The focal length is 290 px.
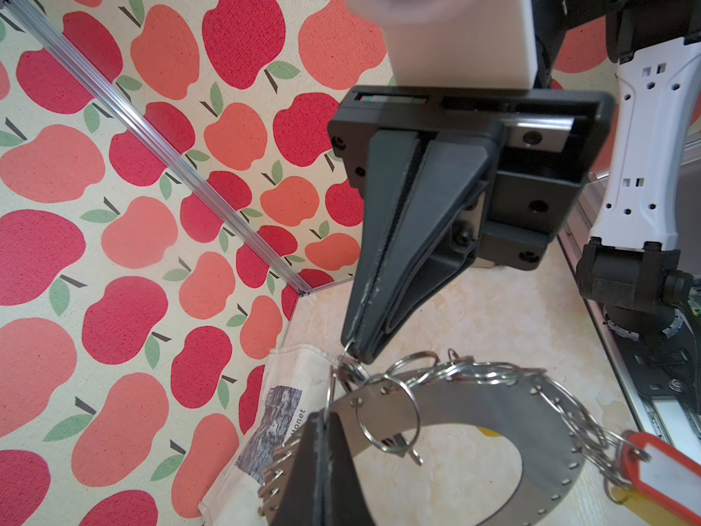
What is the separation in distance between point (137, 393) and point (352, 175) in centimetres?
68.5

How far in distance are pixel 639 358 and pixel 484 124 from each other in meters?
0.470

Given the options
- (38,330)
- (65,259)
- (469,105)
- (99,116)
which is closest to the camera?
(469,105)

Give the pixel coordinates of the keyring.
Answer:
(477, 403)

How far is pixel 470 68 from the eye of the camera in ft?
0.359

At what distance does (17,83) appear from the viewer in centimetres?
54.1

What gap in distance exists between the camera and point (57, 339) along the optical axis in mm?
502

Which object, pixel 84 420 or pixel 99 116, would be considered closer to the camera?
pixel 84 420

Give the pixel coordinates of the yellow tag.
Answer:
[636,506]

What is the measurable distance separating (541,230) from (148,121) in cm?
90.5

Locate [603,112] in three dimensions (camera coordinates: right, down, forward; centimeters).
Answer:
(7.8, -4.4, 9.9)

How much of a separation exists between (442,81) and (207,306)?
0.789 metres

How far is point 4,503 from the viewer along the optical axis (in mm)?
404

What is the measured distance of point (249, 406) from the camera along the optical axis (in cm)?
77.8

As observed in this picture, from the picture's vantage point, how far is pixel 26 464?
431mm

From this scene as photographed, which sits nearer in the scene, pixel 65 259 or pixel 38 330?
pixel 38 330

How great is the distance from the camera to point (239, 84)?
61.3 centimetres

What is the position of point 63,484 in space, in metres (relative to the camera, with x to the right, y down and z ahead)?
(-0.489, 0.352, 0.460)

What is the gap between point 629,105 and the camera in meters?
0.341
